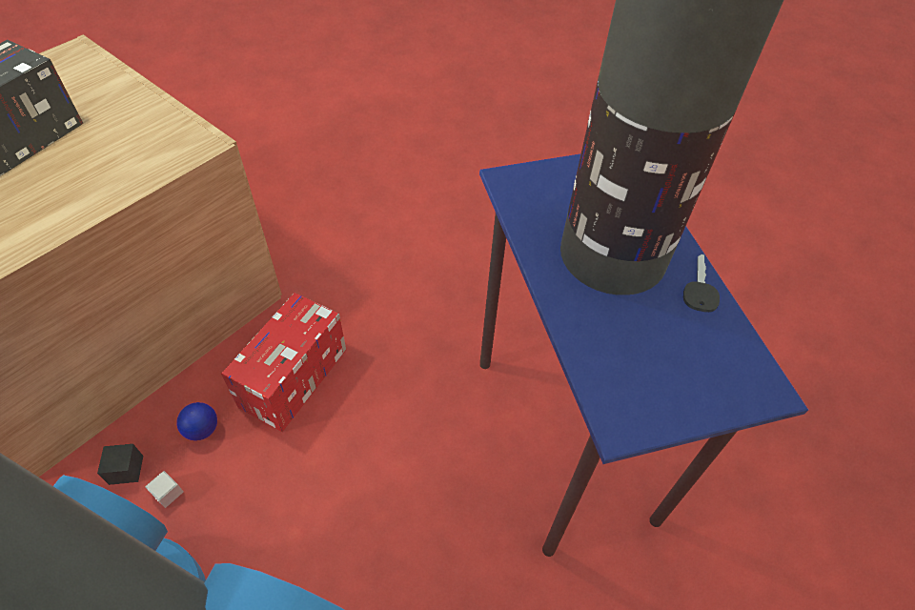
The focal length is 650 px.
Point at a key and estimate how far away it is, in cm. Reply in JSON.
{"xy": [701, 291], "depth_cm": 50.7}
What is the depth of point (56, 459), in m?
0.714
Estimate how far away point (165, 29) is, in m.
1.269
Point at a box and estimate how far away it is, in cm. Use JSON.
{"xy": [286, 361], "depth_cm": 71.5}
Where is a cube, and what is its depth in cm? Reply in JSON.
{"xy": [120, 464], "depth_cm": 68.7}
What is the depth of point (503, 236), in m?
0.621
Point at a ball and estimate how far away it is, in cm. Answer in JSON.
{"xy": [196, 421], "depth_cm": 71.1}
